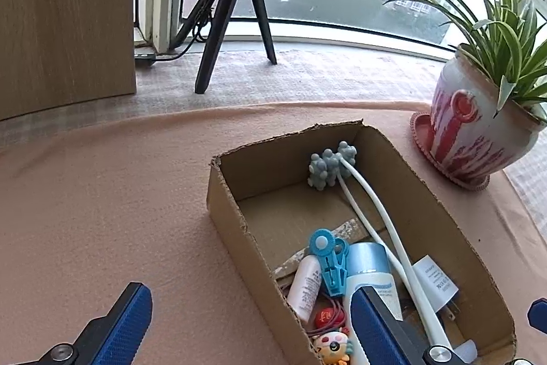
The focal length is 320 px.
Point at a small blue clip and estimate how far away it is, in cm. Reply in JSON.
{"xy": [331, 250], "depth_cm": 23.0}
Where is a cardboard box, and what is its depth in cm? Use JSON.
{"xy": [263, 206], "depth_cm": 28.1}
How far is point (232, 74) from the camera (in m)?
0.412
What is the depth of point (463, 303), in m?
0.230
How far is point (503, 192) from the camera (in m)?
0.381
